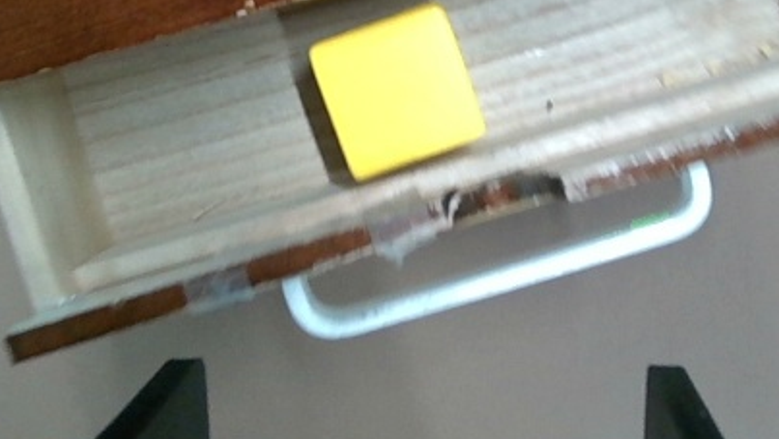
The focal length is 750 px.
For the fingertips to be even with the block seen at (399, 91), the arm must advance 101 mm.
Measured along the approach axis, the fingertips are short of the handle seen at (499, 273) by 118 mm.
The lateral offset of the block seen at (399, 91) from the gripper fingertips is 17 mm to the left.
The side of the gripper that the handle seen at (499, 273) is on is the right.
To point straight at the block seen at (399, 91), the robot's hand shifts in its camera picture up.
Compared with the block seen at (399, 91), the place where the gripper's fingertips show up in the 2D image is lower.
